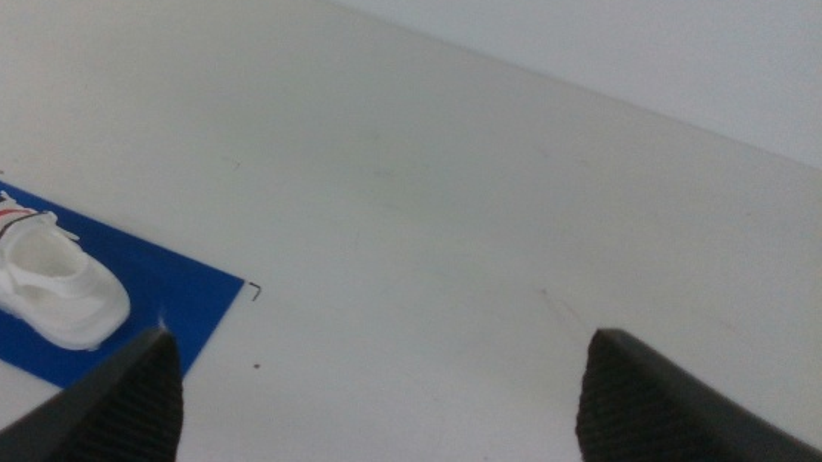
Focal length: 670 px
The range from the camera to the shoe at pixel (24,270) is 0.351 m.
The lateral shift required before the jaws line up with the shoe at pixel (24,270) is 0.177 m left.
